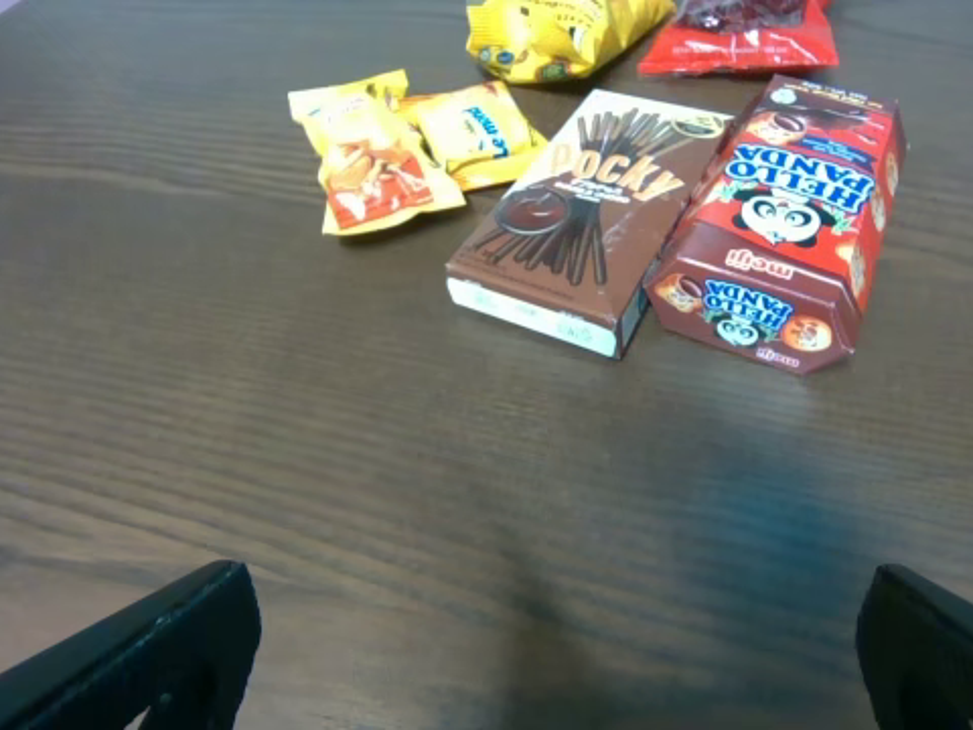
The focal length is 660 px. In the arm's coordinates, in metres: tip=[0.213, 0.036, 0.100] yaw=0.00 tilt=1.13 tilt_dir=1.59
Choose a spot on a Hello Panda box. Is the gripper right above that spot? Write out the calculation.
Hello Panda box: pixel (761, 280)
Going straight down, the gripper lands: below the image
Gap right in the image ~ 0.072 m
Gap up in the image ~ 0.138 m
Image right, in the arm's axes = (cos(yaw), sin(yaw)) = (cos(0.00), sin(0.00)) = (1.000, 0.000)
Image up, in the arm's axes = (-sin(yaw), cos(yaw)) = (0.000, 1.000)
Move = gap right * image right + gap up * image up = 0.072 * (1.000, 0.000) + 0.138 * (0.000, 1.000) = (0.072, 0.138) m
New position = tip + move = (0.213, 0.036) + (0.072, 0.138) = (0.285, 0.174) m
Distance to move = sqrt(0.072**2 + 0.138**2) = 0.156 m
Lined up (within 0.02 m)? 0.156 >= 0.02, so no
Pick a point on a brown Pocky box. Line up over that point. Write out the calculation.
Brown Pocky box: pixel (550, 264)
Going straight down, the gripper lands: below the image
Gap right in the image ~ -0.004 m
Gap up in the image ~ 0.163 m
Image right, in the arm's axes = (cos(yaw), sin(yaw)) = (cos(0.00), sin(0.00)) = (1.000, 0.000)
Image up, in the arm's axes = (-sin(yaw), cos(yaw)) = (0.000, 1.000)
Move = gap right * image right + gap up * image up = -0.004 * (1.000, 0.000) + 0.163 * (0.000, 1.000) = (-0.004, 0.163) m
New position = tip + move = (0.213, 0.036) + (-0.004, 0.163) = (0.209, 0.199) m
Distance to move = sqrt((-0.004)**2 + 0.163**2) = 0.163 m
Lined up to begin with (within 0.02 m)? 0.163 >= 0.02, so no
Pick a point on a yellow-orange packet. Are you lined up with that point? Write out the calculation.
Yellow-orange packet: pixel (487, 142)
Going straight down, the gripper lands: below the image
Gap right in the image ~ -0.035 m
Gap up in the image ~ 0.252 m
Image right, in the arm's axes = (cos(yaw), sin(yaw)) = (cos(0.00), sin(0.00)) = (1.000, 0.000)
Image up, in the arm's axes = (-sin(yaw), cos(yaw)) = (0.000, 1.000)
Move = gap right * image right + gap up * image up = -0.035 * (1.000, 0.000) + 0.252 * (0.000, 1.000) = (-0.035, 0.252) m
New position = tip + move = (0.213, 0.036) + (-0.035, 0.252) = (0.178, 0.288) m
Distance to move = sqrt((-0.035)**2 + 0.252**2) = 0.254 m
Lined up (within 0.02 m)? 0.254 >= 0.02, so no
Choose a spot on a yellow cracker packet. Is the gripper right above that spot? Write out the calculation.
Yellow cracker packet: pixel (540, 39)
Going straight down, the gripper lands: below the image
Gap right in the image ~ -0.011 m
Gap up in the image ~ 0.326 m
Image right, in the arm's axes = (cos(yaw), sin(yaw)) = (cos(0.00), sin(0.00)) = (1.000, 0.000)
Image up, in the arm's axes = (-sin(yaw), cos(yaw)) = (0.000, 1.000)
Move = gap right * image right + gap up * image up = -0.011 * (1.000, 0.000) + 0.326 * (0.000, 1.000) = (-0.011, 0.326) m
New position = tip + move = (0.213, 0.036) + (-0.011, 0.326) = (0.202, 0.362) m
Distance to move = sqrt((-0.011)**2 + 0.326**2) = 0.326 m
Lined up (within 0.02 m)? 0.326 >= 0.02, so no
